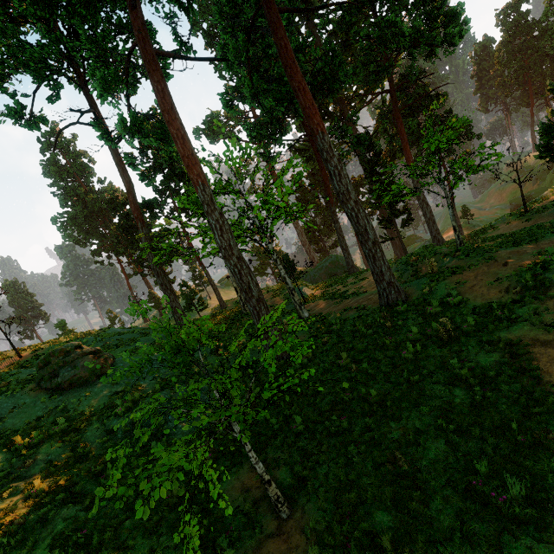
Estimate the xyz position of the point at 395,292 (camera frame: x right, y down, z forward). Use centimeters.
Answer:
(582, 75, 1364)

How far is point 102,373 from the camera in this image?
1304cm

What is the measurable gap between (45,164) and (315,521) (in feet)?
227

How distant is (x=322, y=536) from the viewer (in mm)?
5461

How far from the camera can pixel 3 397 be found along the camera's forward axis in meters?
12.1

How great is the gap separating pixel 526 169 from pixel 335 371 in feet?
247

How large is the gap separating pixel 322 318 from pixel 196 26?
54713 mm

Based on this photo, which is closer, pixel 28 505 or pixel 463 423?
pixel 463 423

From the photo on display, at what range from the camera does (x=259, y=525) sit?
20.2 ft

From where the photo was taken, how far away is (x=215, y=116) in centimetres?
4806

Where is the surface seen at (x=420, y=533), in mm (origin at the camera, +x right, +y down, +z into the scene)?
(2515, 4506, 4863)

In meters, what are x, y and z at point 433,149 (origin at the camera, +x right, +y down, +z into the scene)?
(7.55, -6.17, 13.38)

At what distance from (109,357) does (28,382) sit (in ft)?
12.8

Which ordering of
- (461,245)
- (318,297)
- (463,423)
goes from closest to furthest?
(463,423) < (461,245) < (318,297)

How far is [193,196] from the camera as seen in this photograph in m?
17.1

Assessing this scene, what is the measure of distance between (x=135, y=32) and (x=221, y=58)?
4570 mm

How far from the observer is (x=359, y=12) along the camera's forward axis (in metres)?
26.9

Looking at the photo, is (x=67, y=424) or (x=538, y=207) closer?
(x=67, y=424)

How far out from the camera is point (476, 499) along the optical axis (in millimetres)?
4906

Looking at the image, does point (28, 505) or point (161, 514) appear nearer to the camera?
point (161, 514)

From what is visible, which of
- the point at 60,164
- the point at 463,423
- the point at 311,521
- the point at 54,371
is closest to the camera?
the point at 311,521

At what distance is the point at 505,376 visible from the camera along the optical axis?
7.07m

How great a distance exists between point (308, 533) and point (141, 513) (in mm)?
3717
